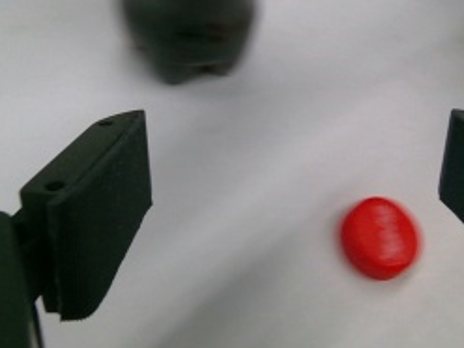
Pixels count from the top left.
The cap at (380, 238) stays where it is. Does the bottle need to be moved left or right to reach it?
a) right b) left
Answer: a
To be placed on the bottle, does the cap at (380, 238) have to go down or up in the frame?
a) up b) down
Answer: a
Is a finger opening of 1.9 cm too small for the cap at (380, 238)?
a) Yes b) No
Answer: a
